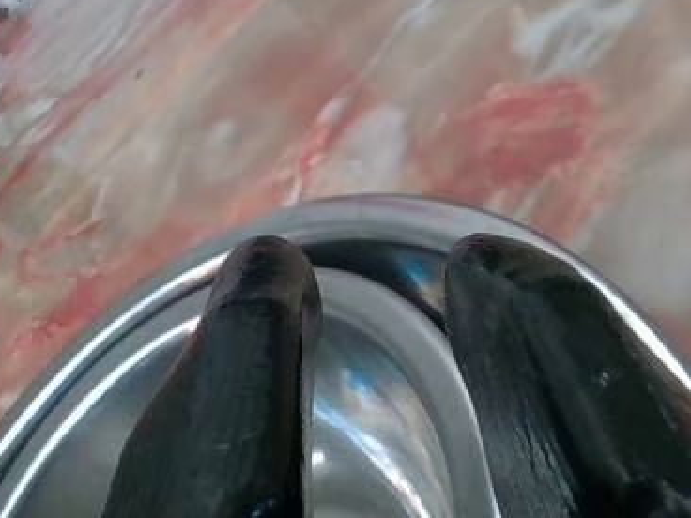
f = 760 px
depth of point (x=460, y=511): 11 cm
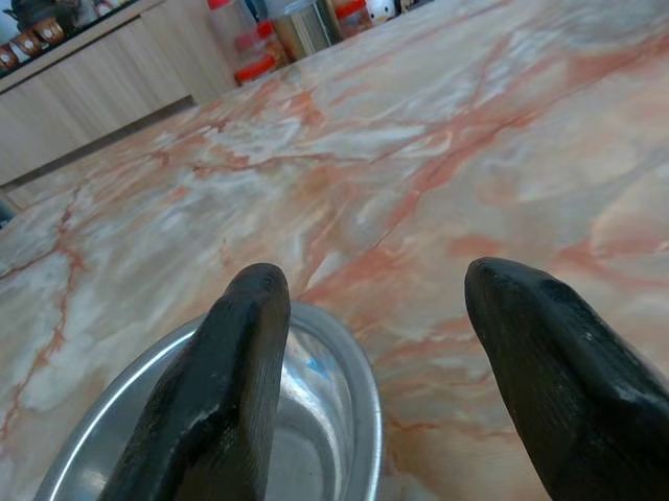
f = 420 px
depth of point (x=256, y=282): 8 cm
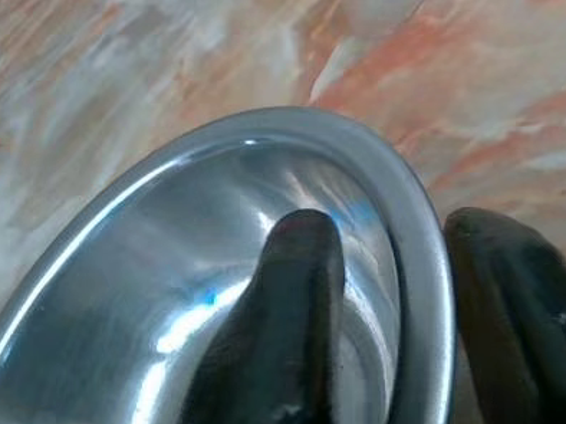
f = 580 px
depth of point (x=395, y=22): 20 cm
